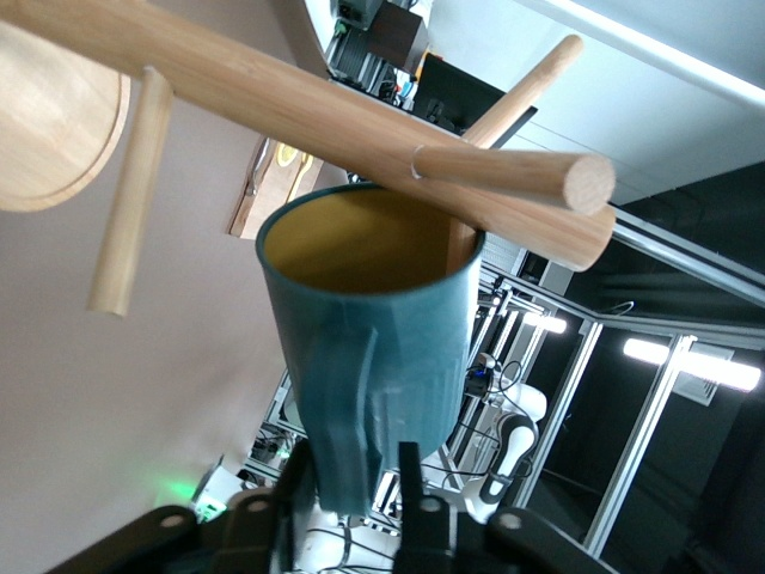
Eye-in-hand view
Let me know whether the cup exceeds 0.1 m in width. no
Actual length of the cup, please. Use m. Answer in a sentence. In real life, the cup is about 0.097 m long.
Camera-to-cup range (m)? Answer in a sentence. The distance from the camera to the cup comes out to 0.121 m.
